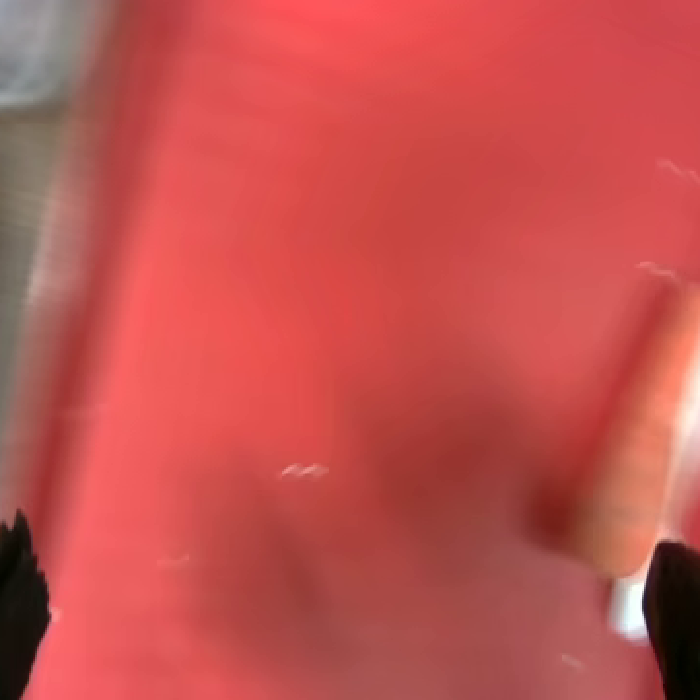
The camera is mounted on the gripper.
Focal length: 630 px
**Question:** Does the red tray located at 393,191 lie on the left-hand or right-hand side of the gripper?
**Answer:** Right

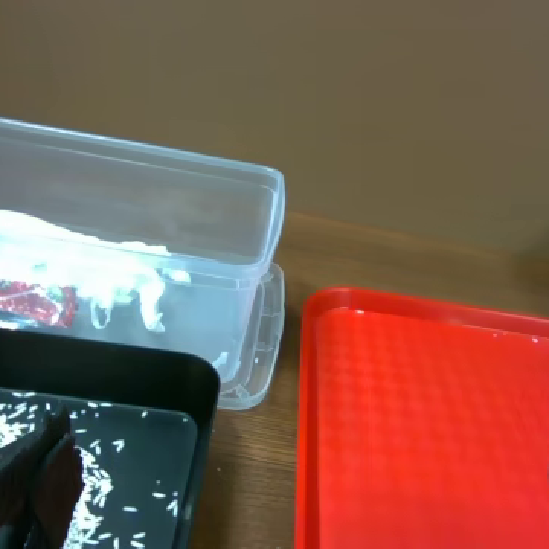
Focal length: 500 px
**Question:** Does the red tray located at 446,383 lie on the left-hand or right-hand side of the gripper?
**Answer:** Right

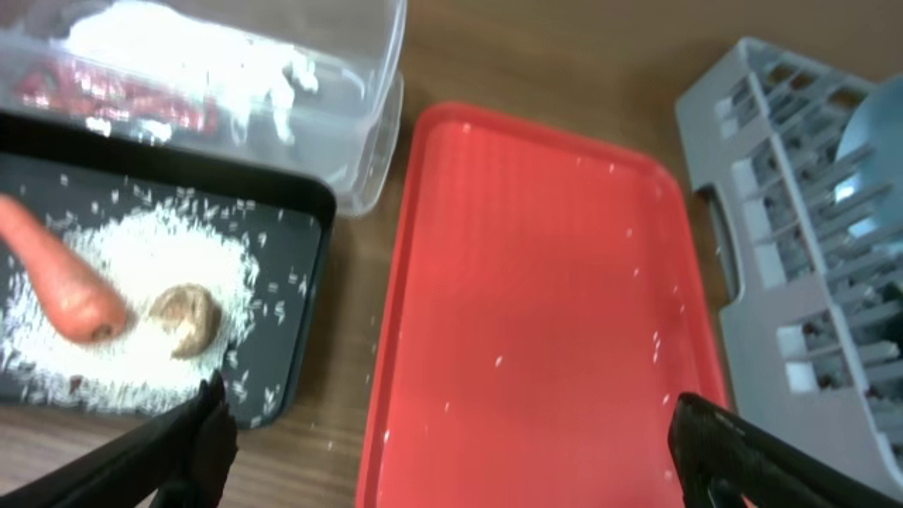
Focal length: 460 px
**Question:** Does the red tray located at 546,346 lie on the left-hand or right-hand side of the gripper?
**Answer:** Right

